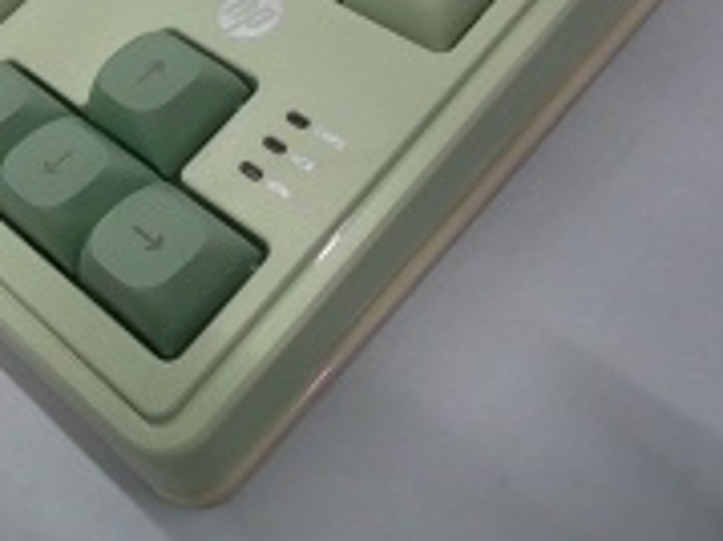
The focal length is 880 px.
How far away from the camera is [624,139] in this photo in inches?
5.74

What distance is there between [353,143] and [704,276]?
0.055 meters

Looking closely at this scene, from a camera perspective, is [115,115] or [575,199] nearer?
[115,115]

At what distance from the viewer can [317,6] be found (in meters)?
0.129

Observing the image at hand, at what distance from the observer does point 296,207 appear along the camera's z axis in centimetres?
11.6

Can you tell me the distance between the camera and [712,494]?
12.1 cm

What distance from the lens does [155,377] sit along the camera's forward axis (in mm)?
108

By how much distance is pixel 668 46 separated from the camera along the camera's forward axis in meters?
0.154

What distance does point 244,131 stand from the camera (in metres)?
0.121

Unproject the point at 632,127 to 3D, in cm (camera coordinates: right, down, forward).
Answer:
(4.3, -2.3, 14.7)

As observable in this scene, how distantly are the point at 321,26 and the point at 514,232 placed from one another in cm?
4.3

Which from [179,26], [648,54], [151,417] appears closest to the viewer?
[151,417]

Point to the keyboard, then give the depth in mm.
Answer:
(272,292), 112 mm

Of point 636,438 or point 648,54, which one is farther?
point 648,54

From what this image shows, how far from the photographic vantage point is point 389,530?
0.394 feet

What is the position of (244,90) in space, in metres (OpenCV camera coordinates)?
(-0.017, -0.026, 0.125)

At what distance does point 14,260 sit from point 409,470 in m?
0.061

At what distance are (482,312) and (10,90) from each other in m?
0.076
